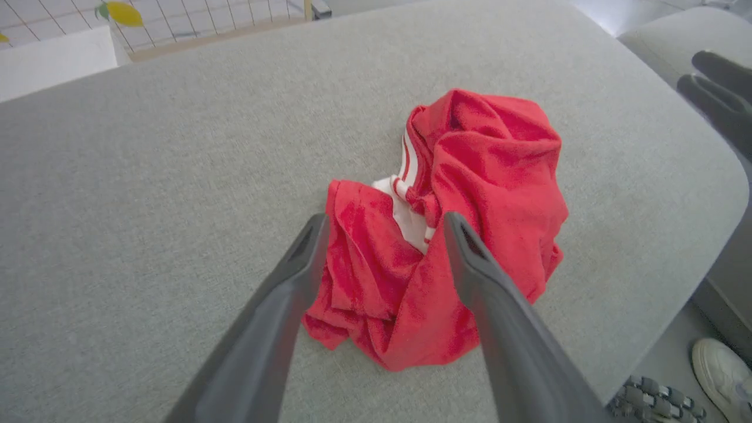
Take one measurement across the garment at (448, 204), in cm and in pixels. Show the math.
Actual span ≈ 19.2 cm
Endpoints: (416, 366), (471, 91)
Span in the image = sqrt((471 - 416)^2 + (366 - 91)^2) = 280 px
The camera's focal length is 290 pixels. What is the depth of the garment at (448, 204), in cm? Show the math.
Depth = focal length * actual span / span in the image = 290 * 19.2 / 280 = 19.9 cm
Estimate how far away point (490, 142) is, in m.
0.186
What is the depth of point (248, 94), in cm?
26.8
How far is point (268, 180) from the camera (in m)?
0.226
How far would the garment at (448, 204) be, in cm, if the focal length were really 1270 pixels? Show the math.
Depth = focal length * actual span / span in the image = 1270 * 19.2 / 280 = 87.1 cm
